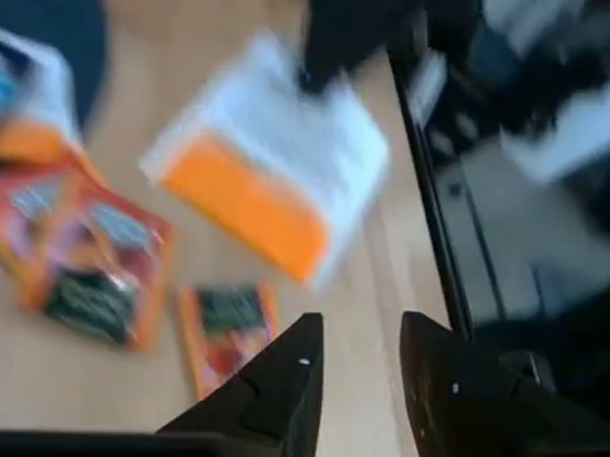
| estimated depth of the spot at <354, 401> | 12.5 in |
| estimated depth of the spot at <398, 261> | 17.0 in |
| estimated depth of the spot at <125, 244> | 10.0 in |
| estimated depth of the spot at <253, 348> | 11.2 in |
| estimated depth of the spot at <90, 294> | 9.0 in |
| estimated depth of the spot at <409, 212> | 19.1 in |
